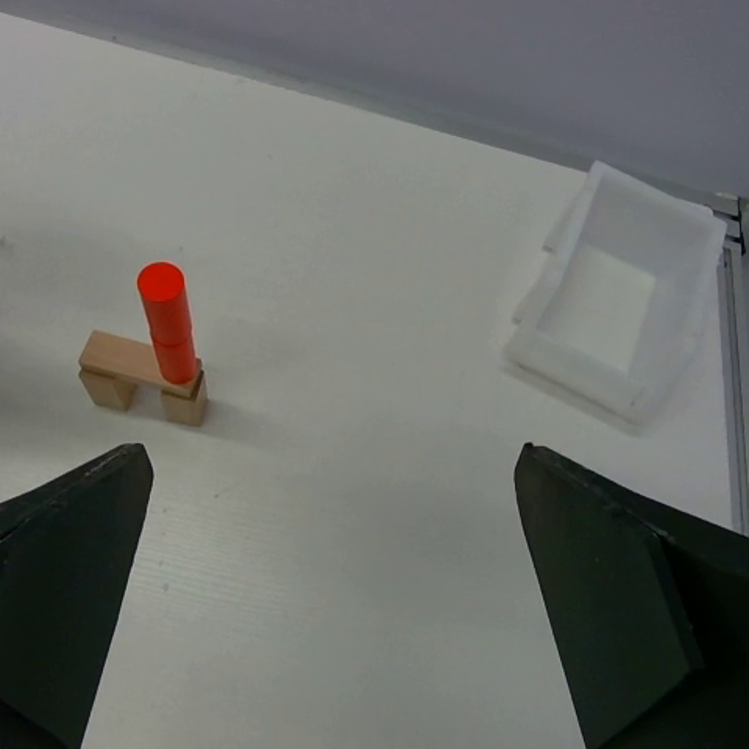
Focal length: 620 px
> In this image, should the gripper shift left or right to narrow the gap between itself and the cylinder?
left
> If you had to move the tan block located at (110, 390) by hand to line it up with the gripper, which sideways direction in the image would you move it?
right
